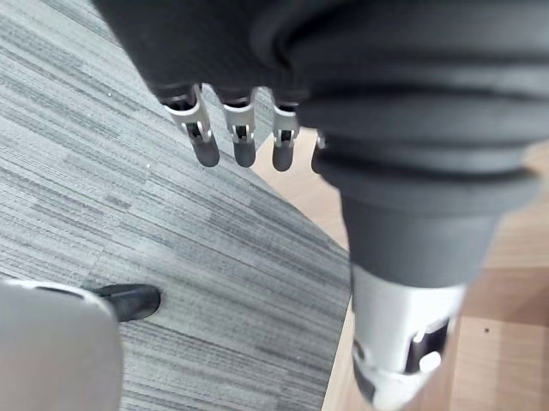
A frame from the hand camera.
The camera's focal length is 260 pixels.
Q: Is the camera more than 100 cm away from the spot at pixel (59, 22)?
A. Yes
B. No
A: B
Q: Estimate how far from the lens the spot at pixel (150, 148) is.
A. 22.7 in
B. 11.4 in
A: A
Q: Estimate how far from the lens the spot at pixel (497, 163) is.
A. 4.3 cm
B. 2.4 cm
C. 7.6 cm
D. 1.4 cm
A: A
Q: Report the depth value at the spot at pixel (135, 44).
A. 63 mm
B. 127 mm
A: A
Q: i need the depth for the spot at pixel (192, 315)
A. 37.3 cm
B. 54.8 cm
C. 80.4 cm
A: B
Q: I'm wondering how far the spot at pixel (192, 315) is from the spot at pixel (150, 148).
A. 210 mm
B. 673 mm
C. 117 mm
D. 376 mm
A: D
